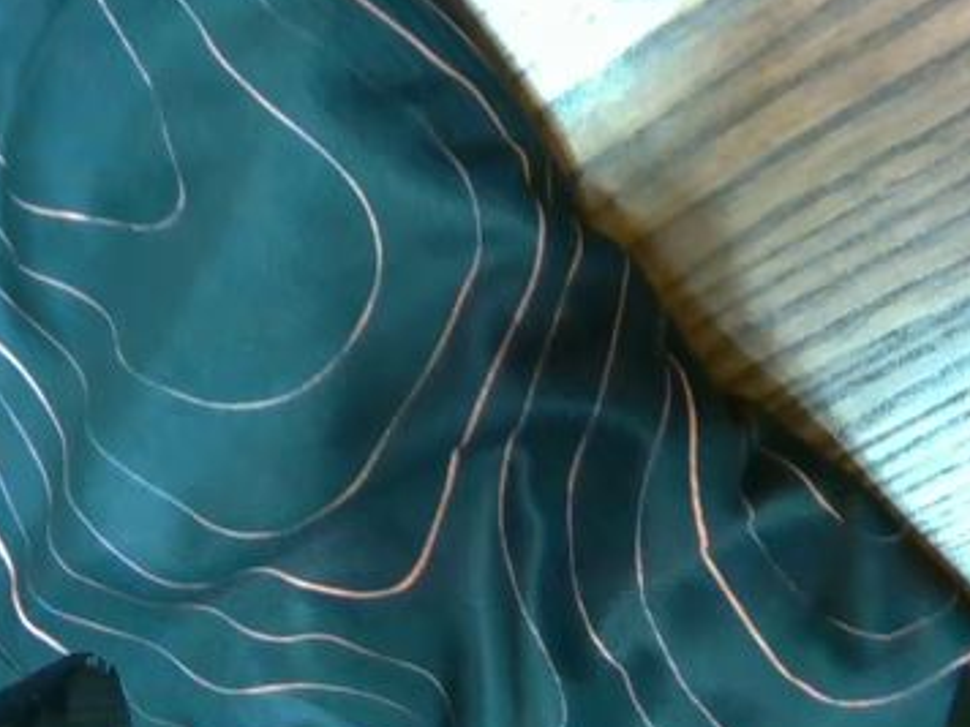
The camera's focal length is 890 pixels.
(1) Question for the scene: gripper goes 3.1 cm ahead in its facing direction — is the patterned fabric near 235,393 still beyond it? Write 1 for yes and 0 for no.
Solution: 1
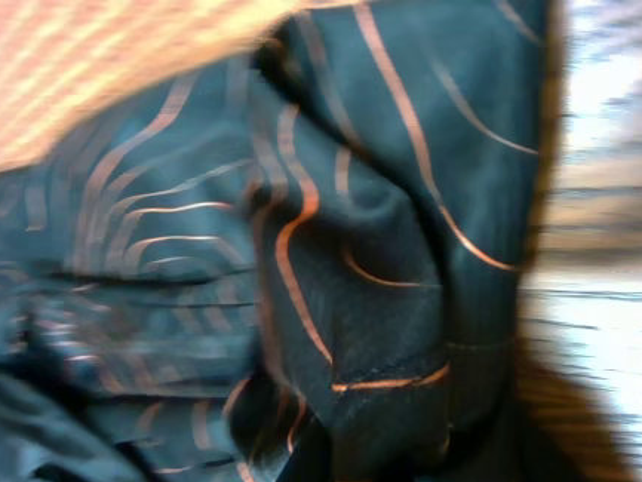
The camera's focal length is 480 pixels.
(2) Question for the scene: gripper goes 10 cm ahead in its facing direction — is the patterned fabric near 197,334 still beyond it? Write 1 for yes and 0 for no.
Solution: 0
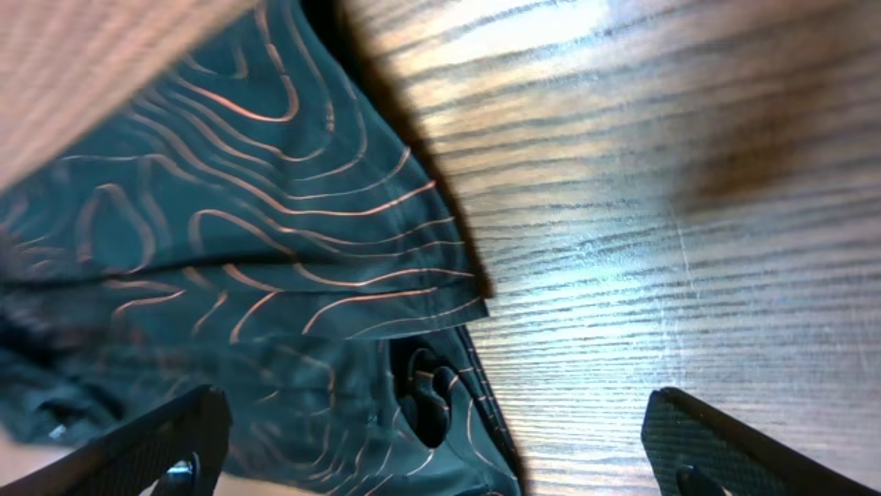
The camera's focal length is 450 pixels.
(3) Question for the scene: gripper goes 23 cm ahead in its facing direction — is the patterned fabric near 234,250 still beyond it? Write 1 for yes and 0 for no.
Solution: 0
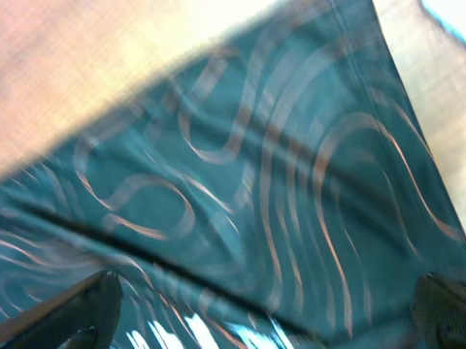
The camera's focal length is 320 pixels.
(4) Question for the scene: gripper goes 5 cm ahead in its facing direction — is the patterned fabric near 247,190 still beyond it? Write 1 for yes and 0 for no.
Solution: 1
